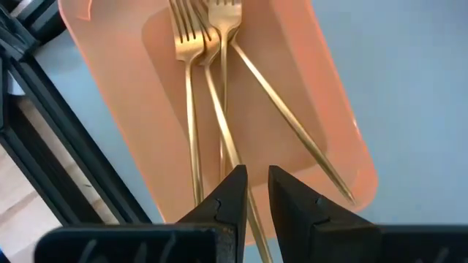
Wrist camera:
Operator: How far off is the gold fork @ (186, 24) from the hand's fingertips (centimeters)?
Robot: 12.0
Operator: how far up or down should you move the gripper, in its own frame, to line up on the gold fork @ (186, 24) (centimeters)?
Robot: up 7.1
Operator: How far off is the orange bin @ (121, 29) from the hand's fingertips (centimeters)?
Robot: 17.0
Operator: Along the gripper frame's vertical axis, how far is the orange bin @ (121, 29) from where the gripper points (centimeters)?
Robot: up 7.0
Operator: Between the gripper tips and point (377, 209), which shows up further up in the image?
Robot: the gripper tips
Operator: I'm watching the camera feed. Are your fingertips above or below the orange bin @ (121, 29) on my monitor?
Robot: below
